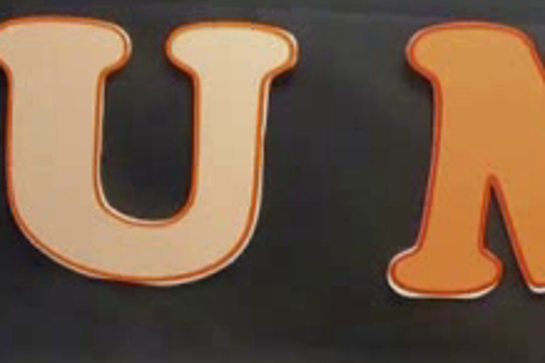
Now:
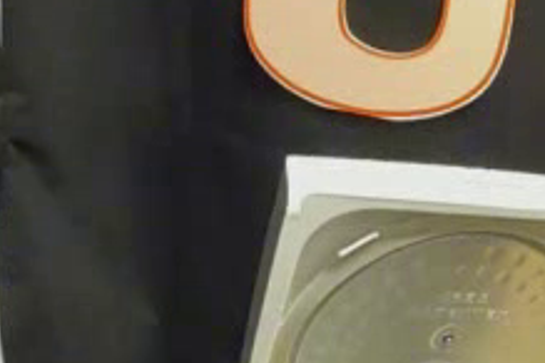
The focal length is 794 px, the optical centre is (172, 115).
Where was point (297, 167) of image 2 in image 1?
out of view
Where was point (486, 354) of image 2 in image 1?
out of view
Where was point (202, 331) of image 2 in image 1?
out of view
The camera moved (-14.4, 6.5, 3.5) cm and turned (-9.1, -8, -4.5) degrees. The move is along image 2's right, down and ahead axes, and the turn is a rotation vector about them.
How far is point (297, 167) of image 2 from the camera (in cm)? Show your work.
Same point in image 1: out of view, so can't triangulate
Depth ≈ 41.3 cm
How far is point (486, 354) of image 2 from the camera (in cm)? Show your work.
Same point in image 1: out of view, so can't triangulate
Depth ≈ 44.3 cm
